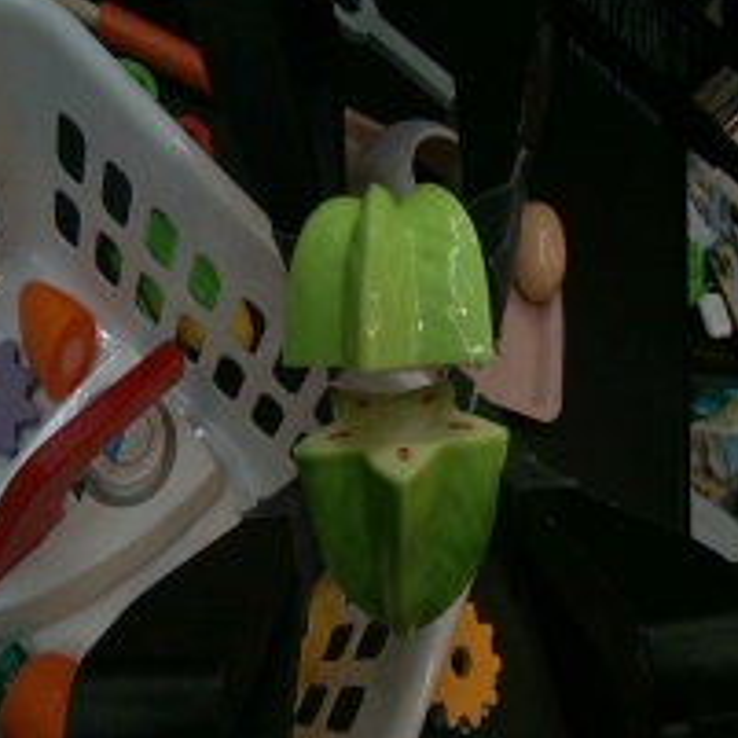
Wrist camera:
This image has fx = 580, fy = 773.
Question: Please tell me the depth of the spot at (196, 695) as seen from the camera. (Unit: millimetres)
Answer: 70

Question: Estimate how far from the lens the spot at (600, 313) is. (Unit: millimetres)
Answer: 471

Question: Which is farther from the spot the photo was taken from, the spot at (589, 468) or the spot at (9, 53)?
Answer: spot at (589, 468)

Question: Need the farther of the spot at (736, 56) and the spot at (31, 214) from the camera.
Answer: spot at (736, 56)

